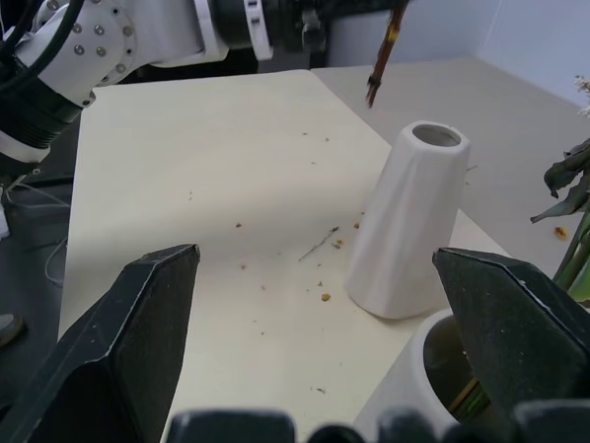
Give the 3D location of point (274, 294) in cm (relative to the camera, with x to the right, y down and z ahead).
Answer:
(-1.7, 6.0, 32.2)

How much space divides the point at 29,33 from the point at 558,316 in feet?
0.919

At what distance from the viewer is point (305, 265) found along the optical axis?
350 mm

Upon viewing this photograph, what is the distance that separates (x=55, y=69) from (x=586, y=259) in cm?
27.1

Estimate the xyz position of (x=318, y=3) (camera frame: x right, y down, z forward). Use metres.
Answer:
(0.013, -0.126, 0.223)

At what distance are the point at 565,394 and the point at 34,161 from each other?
304 mm

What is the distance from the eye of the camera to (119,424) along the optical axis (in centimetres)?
6.2

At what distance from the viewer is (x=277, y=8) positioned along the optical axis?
0.224m

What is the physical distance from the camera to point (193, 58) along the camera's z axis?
0.824 feet

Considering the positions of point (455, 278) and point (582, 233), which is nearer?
point (455, 278)

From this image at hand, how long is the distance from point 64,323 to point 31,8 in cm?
20.8

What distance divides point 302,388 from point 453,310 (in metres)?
0.191

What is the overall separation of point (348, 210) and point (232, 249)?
0.438 ft

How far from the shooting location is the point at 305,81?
696mm

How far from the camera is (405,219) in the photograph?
0.259 m

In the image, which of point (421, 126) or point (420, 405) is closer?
point (420, 405)

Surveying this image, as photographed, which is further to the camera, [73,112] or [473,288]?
[73,112]

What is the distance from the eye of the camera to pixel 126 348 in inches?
2.37

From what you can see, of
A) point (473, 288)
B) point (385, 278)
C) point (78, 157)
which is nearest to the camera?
point (473, 288)

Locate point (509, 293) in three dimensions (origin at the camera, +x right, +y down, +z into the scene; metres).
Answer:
(0.041, 0.014, 0.075)

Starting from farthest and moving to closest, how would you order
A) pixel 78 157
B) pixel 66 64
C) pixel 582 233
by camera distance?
pixel 78 157, pixel 66 64, pixel 582 233

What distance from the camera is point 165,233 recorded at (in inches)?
14.49

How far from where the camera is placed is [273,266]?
0.345 metres
